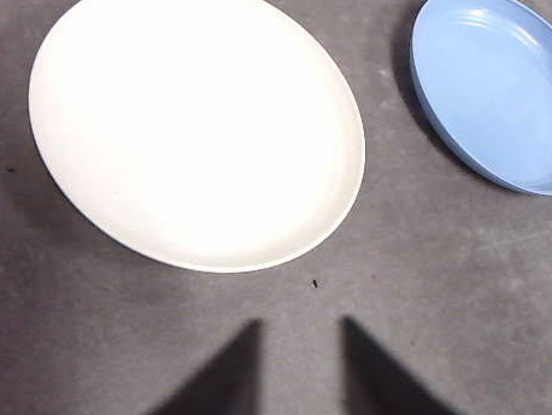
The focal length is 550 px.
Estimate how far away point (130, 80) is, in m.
0.339
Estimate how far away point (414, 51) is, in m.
0.423
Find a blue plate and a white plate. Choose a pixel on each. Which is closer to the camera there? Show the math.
Blue plate: at (506, 92), depth ≈ 48.4 cm
White plate: at (195, 123), depth ≈ 34.9 cm
Compare the depths: 34.9 < 48.4
Closer to the camera: white plate
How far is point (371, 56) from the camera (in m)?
0.440
